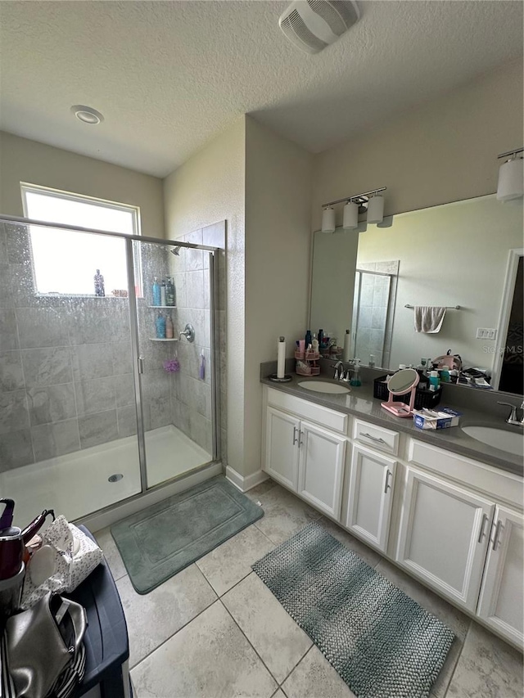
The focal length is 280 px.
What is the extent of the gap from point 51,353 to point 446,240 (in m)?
2.97

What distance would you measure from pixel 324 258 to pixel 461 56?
1.26 metres

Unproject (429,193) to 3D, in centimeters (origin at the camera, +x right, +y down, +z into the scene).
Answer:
(102, -95, 171)

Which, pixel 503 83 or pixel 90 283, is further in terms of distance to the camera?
pixel 90 283

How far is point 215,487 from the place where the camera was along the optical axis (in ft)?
7.49

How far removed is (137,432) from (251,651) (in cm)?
164

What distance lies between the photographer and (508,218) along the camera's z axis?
1457mm

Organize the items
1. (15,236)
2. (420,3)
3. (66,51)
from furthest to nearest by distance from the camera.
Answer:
(15,236)
(66,51)
(420,3)

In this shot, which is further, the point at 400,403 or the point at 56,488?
the point at 56,488

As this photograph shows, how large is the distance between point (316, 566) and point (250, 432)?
0.94 meters

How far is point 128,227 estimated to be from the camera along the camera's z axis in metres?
2.77

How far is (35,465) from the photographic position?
2309 millimetres

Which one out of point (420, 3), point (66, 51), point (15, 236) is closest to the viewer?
point (420, 3)

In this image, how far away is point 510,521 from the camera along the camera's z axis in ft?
3.69

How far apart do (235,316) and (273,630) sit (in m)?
1.76

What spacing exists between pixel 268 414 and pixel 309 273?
1229mm

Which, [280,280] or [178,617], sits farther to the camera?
[280,280]

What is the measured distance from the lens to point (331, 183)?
2201 mm

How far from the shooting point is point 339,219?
86.0 inches

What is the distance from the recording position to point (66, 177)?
2312 mm

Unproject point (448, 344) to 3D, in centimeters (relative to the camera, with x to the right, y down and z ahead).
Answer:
(113, -3, 171)

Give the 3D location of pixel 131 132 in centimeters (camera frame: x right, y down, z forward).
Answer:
(-95, -157, 205)

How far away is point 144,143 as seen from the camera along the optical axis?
219 centimetres
